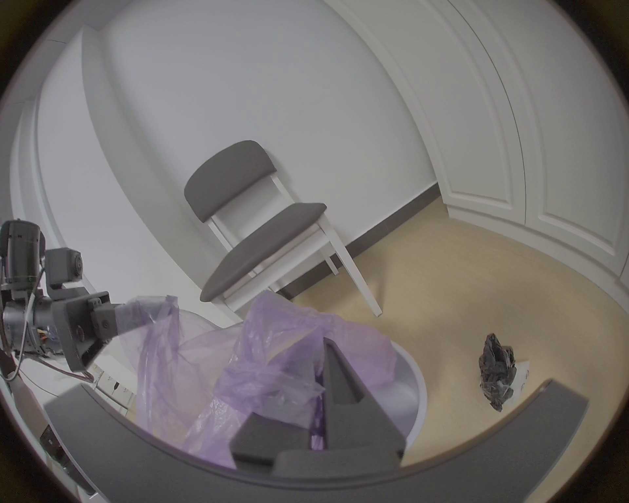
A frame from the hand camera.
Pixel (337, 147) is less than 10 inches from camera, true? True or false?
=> false
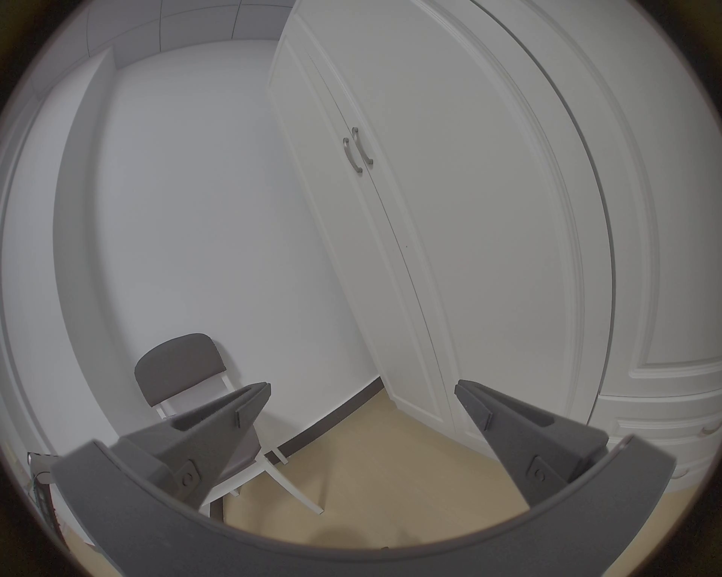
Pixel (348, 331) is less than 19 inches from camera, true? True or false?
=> false
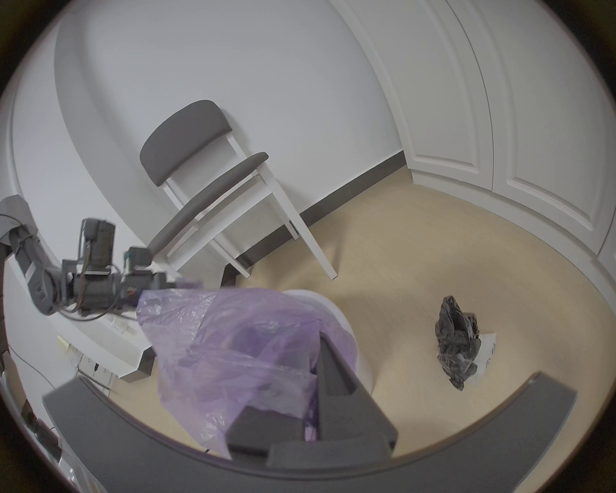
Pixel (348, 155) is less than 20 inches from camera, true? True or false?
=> false
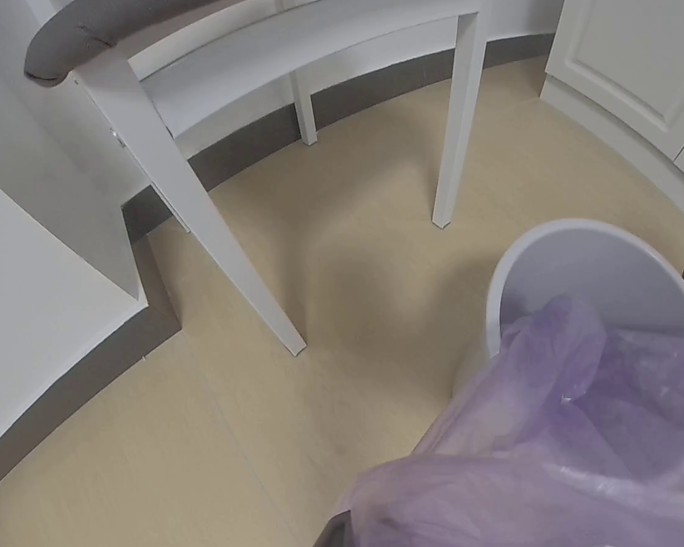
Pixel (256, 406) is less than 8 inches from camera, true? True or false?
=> false
